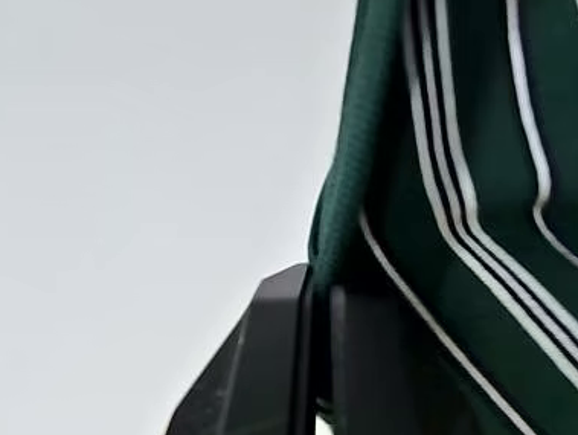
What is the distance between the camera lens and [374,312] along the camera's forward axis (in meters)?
0.07

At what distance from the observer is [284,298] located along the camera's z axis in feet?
0.26

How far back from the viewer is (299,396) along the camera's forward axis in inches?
2.44

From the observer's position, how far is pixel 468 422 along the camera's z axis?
58mm

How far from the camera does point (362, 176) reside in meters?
0.07

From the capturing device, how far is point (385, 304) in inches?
2.82

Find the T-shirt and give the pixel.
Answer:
(546,136)

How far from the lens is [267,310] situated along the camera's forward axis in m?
0.08

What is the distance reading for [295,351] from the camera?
67 millimetres
